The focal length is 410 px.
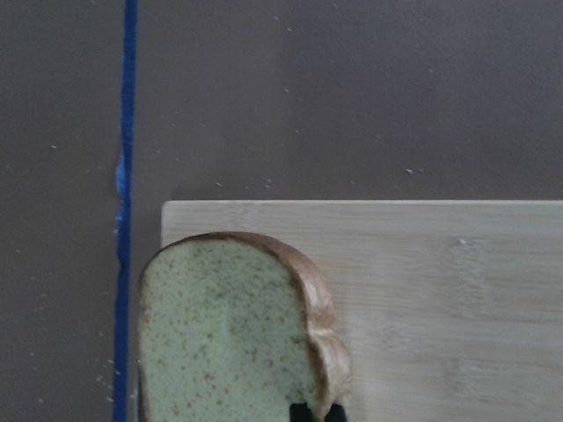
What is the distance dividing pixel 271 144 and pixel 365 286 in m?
0.096

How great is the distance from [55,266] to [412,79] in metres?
0.254

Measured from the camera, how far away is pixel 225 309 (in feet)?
0.503

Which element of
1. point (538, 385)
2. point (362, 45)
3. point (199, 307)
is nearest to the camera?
point (199, 307)

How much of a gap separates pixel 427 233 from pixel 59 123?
245 millimetres

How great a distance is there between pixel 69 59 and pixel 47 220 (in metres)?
0.110

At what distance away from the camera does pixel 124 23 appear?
10.41 inches

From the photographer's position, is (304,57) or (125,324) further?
(125,324)

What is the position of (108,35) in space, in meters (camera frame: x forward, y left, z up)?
(0.267, 0.115, 0.115)

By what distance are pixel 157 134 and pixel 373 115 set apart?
133 millimetres

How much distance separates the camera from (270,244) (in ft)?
0.503

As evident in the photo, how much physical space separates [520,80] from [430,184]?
0.068 meters

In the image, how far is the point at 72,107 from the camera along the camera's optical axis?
0.273 metres

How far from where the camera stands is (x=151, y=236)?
10.07 inches

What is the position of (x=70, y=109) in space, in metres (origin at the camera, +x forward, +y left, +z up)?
(0.273, 0.143, 0.068)

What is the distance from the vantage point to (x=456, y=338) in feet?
0.630

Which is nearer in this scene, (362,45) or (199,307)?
(199,307)

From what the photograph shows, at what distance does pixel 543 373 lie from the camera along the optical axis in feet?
0.604

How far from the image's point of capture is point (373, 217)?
0.206 metres

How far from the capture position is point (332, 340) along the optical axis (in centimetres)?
15.0

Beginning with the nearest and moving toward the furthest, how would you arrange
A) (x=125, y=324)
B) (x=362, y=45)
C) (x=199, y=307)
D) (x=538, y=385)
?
(x=199, y=307) < (x=538, y=385) < (x=362, y=45) < (x=125, y=324)

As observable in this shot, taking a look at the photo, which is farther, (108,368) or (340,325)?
(108,368)

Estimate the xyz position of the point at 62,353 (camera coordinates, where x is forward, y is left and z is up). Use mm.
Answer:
(271, 148, -97)
